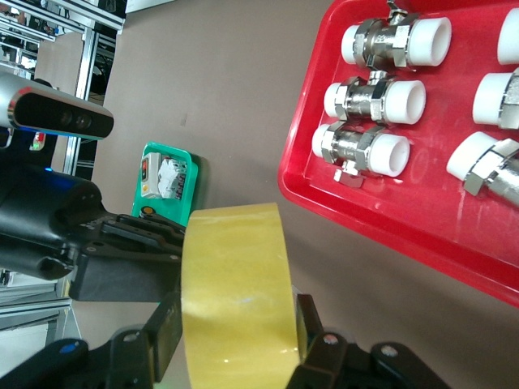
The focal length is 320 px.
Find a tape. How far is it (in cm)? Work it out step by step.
Location: (238, 316)
Edge pixels: (182, 304), (291, 294)
Apparent span = √((291 − 182)² + (304 − 294)²) = 109 px
Physical span ≈ 4.7 cm
Distance from the camera = focal length × physical span / apparent span = 320 × 4.7 / 109 = 13.8 cm
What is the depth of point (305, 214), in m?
0.43
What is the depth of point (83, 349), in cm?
10.7
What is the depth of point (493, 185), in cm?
23.7
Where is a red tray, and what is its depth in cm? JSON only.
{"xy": [418, 212], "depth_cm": 31.6}
